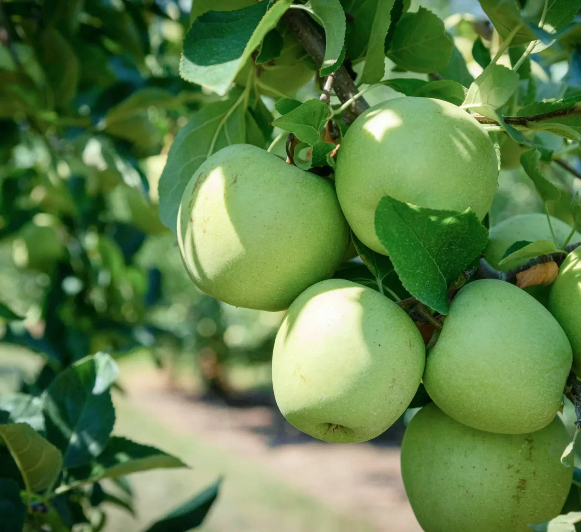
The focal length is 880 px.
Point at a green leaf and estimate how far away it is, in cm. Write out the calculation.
Position in the image: (198, 149)
Endpoints: (159, 217), (239, 90)
Apparent size = √((239 - 159)² + (217 - 90)²) = 150 px
Physical size ≈ 7.5 cm
Distance = focal length · physical size / apparent size = 880 · 7.5 / 150 = 44.0 cm
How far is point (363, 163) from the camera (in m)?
0.35
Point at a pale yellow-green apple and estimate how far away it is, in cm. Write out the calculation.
Position in the image: (258, 229)
Endpoints: (182, 200), (341, 259)
Apparent size = √((341 - 182)² + (259 - 200)²) = 170 px
Physical size ≈ 7.1 cm
Distance = focal length · physical size / apparent size = 880 · 7.1 / 170 = 36.8 cm
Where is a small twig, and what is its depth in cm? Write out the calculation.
Position in the image: (318, 56)
Endpoints: (289, 9), (361, 111)
Apparent size = √((361 - 289)² + (111 - 9)²) = 125 px
Physical size ≈ 5.7 cm
Distance = focal length · physical size / apparent size = 880 · 5.7 / 125 = 40.1 cm
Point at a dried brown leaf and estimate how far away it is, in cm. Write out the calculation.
Position in the image: (538, 275)
Endpoints: (516, 282), (558, 268)
Apparent size = √((558 - 516)² + (282 - 268)²) = 44 px
Physical size ≈ 1.9 cm
Distance = focal length · physical size / apparent size = 880 · 1.9 / 44 = 38.0 cm
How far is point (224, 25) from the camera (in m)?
0.35
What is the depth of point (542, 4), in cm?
36.6
